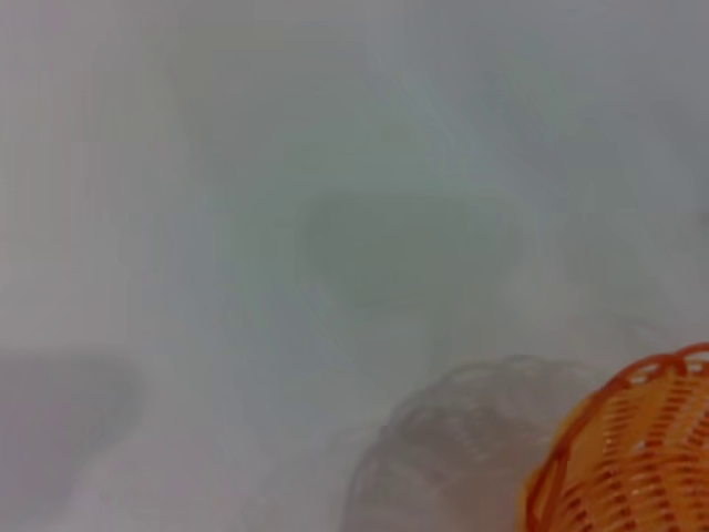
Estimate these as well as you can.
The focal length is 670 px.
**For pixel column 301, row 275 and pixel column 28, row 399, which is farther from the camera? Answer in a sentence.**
Pixel column 301, row 275, it's more distant.

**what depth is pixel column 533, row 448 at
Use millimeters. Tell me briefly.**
282 mm or so.

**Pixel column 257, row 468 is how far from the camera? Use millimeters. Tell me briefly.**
Roughly 233 mm from the viewpoint.

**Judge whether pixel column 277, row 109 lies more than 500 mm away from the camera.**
No.

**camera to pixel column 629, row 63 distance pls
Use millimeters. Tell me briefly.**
Approximately 431 mm.

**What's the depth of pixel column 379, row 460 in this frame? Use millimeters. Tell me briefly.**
Maybe 252 mm.

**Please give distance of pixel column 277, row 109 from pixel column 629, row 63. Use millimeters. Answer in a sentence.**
It comes to 254 mm.

